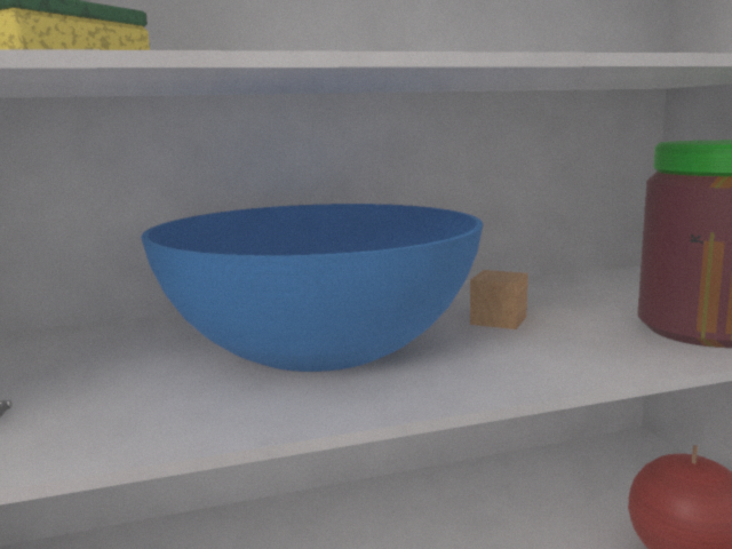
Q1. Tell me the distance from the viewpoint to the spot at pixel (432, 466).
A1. 19.7 inches

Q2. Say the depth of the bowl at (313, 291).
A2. 10.3 inches

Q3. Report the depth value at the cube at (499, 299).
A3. 14.7 inches

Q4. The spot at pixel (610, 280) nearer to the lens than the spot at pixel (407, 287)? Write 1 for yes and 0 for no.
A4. 0

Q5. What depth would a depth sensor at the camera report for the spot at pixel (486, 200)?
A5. 18.5 inches

